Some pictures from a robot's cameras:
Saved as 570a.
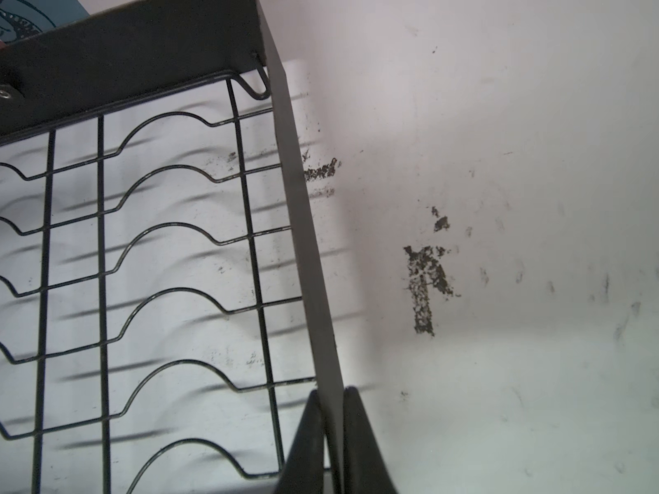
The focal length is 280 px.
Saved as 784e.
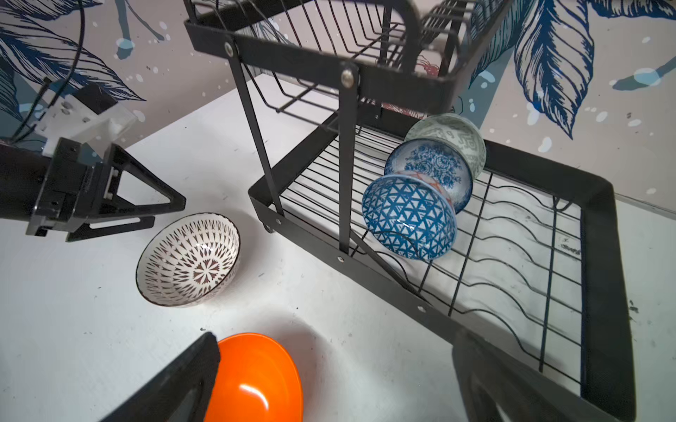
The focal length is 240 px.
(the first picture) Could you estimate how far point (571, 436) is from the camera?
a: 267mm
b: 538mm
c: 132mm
c

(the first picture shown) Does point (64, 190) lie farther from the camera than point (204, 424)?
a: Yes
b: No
a

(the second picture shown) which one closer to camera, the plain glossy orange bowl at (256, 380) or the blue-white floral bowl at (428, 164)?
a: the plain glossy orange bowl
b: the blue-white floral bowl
a

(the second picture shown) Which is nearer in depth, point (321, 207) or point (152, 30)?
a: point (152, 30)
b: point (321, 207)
b

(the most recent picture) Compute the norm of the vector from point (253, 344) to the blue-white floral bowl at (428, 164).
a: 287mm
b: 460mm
a

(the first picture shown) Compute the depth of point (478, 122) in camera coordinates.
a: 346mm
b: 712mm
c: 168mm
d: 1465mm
c

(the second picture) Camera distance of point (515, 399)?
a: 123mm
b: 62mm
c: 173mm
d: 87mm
b

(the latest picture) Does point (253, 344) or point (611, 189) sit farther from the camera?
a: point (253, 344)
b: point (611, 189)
b

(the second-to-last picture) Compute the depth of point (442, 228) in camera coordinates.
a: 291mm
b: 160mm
b

